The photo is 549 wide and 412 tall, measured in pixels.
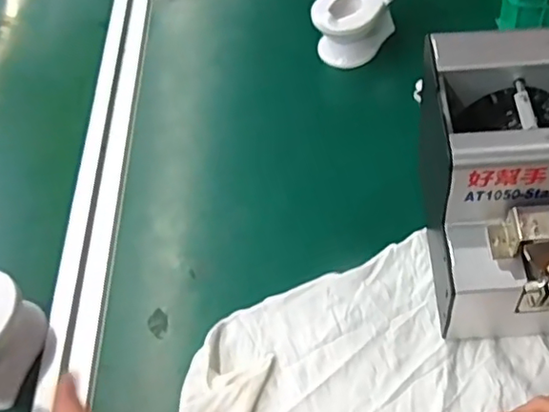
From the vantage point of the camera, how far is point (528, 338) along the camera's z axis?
0.41 m

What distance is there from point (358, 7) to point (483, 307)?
34.3cm

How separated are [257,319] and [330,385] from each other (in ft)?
0.26

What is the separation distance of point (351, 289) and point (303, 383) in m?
0.09

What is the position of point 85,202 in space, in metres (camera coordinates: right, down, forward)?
(-0.165, -0.001, 0.564)

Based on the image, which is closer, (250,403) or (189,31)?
(250,403)

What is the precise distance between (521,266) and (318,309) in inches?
6.49

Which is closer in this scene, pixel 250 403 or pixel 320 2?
pixel 250 403

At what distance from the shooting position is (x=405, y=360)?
1.395 ft

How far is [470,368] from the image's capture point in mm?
414

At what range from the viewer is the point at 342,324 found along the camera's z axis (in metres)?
0.45

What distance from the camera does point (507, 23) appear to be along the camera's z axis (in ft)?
1.99

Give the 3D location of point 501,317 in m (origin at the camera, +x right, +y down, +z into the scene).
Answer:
(0.173, 0.084, 0.422)

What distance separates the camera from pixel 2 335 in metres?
0.45

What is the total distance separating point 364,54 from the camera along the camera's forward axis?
62.4cm

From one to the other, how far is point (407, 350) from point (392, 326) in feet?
0.07

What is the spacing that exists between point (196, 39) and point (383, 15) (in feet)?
0.71

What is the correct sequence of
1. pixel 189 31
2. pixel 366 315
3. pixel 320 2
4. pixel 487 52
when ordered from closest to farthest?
1. pixel 487 52
2. pixel 366 315
3. pixel 320 2
4. pixel 189 31

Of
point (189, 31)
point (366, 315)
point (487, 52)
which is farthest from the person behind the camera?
point (189, 31)

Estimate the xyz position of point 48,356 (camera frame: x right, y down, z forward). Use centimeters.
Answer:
(-17.2, 11.8, 48.1)

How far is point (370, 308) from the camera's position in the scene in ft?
1.49

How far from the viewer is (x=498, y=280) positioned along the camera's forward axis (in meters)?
0.37
